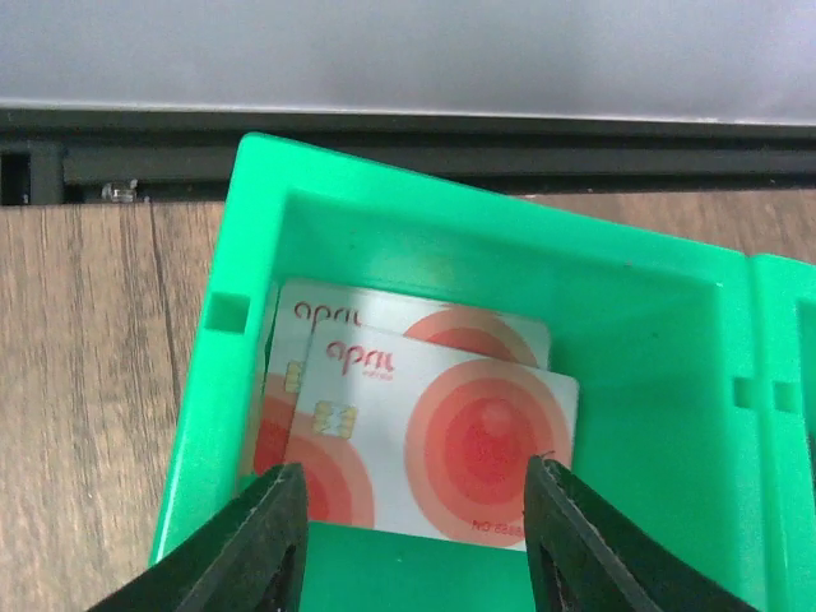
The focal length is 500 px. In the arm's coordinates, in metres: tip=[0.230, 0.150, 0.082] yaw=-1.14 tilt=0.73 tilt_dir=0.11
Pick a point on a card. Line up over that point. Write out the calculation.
Card: at (415, 439)
Going straight down, the gripper lands at: (368, 475)
Offset right in the picture ≈ 0.014 m
Offset up in the picture ≈ 0.010 m
Picture right, in the arm's axes = (cos(yaw), sin(yaw)) = (cos(-1.14), sin(-1.14)) = (0.418, -0.909)
Picture up, in the arm's axes = (-sin(yaw), cos(yaw)) = (0.909, 0.418)
Move = offset right * picture right + offset up * picture up = 0.014 * (0.418, -0.909) + 0.010 * (0.909, 0.418) = (0.015, -0.009) m
Target = tip + move = (0.230, 0.150) + (0.015, -0.009) = (0.245, 0.141) m
Distance to move = sqrt(0.015^2 + (-0.009)^2) = 0.017 m
Lined up before the move (within 0.02 m)? 0.017 < 0.02, so yes
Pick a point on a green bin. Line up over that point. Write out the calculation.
Green bin: at (684, 338)
Going straight down, the gripper lands at: (368, 475)
Offset right in the picture ≈ 0.072 m
Offset up in the picture ≈ 0.034 m
Picture right, in the arm's axes = (cos(yaw), sin(yaw)) = (cos(-1.14), sin(-1.14)) = (0.418, -0.909)
Picture up, in the arm's axes = (-sin(yaw), cos(yaw)) = (0.909, 0.418)
Move = offset right * picture right + offset up * picture up = 0.072 * (0.418, -0.909) + 0.034 * (0.909, 0.418) = (0.061, -0.051) m
Target = tip + move = (0.230, 0.150) + (0.061, -0.051) = (0.291, 0.099) m
Distance to move = sqrt(0.061^2 + (-0.051)^2) = 0.080 m
Lined up before the move (within 0.02 m)? 0.080 >= 0.02, so no
